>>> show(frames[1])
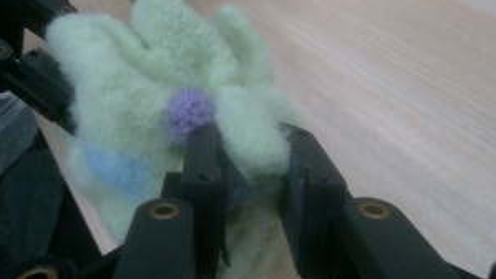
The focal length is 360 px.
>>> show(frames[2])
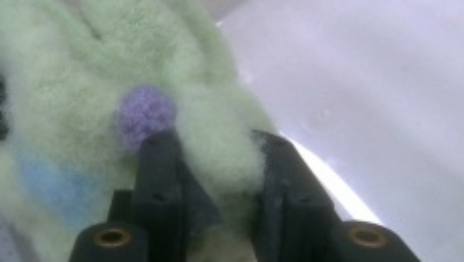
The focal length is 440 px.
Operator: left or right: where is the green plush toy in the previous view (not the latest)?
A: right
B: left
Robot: B
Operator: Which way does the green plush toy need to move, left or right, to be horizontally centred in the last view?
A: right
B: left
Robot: A
